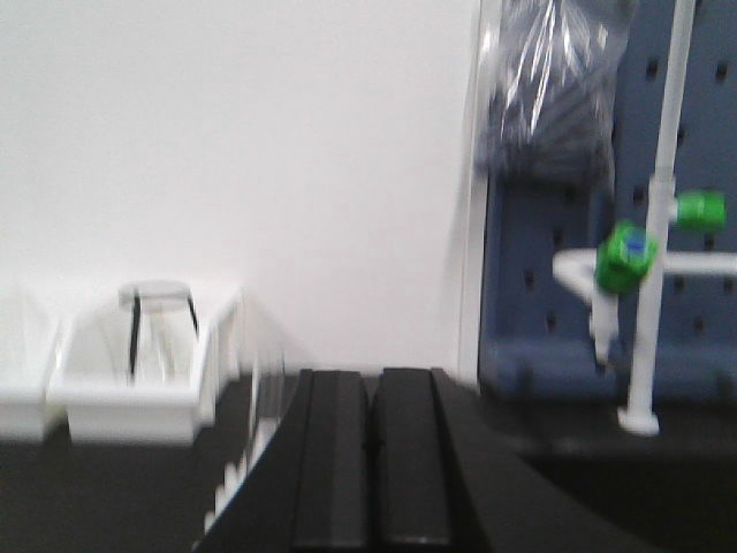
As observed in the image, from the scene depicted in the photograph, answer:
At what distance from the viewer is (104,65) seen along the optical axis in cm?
75.7

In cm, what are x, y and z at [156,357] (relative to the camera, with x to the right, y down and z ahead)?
(-25.0, 11.7, 67.8)

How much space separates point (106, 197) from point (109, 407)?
1.041 ft

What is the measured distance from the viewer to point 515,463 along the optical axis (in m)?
0.086

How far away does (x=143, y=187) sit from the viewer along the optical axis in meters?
0.785

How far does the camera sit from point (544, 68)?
709 mm

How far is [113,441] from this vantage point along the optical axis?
0.604 m

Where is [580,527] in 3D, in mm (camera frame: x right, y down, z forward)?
(26, 33, 70)

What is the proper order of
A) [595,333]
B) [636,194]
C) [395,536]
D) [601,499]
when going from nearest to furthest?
[395,536] → [595,333] → [601,499] → [636,194]

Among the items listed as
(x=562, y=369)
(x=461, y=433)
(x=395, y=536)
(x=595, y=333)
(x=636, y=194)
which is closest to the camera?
(x=395, y=536)

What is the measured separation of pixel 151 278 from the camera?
0.806m

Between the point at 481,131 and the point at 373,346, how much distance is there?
33.5 cm

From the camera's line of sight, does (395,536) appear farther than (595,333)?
No

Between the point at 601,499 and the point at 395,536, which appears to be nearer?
the point at 395,536

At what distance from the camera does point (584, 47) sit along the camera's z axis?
0.711 metres

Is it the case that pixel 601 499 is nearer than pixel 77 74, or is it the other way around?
pixel 601 499

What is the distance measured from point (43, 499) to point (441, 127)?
2.011 feet

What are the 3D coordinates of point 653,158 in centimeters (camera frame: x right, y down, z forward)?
(37.9, -13.3, 76.7)

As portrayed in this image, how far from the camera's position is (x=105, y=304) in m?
0.713

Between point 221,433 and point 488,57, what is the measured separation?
560 millimetres

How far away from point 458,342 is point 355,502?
30.05 inches

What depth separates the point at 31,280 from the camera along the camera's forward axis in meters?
0.803

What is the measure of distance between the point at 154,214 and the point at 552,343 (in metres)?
0.576
